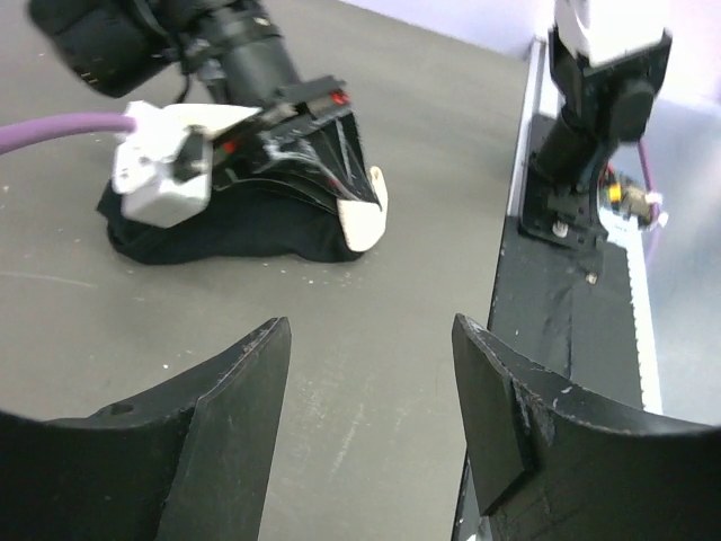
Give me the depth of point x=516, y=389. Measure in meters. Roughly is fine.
0.09
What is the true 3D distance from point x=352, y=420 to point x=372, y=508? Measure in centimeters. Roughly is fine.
5
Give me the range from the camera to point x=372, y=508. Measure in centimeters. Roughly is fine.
24
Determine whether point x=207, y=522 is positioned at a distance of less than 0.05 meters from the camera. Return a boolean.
false
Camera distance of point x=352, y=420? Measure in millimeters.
269
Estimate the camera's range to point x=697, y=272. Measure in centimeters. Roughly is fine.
40
